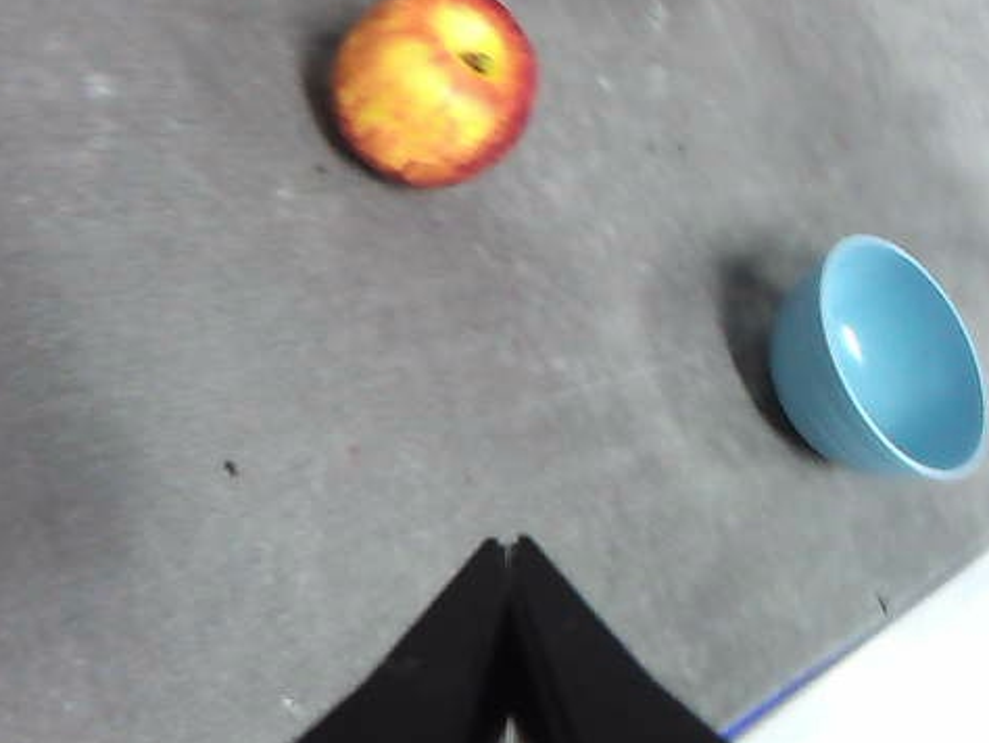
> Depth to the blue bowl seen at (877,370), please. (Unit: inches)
20
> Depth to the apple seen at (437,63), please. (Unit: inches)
13
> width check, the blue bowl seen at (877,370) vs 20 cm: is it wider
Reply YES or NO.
NO.
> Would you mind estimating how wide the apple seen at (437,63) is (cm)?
8
